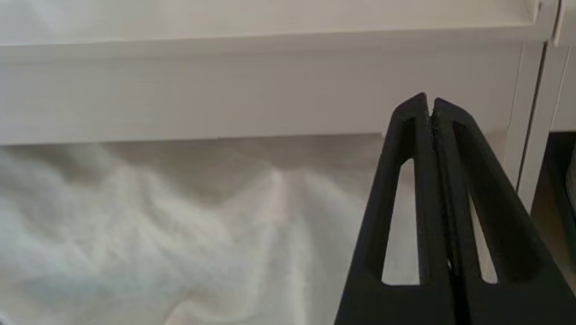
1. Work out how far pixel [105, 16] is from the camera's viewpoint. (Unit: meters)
0.427 meters.
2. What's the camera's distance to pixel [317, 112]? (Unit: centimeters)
42.9 centimeters.
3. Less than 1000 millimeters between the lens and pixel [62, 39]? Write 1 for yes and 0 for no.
1
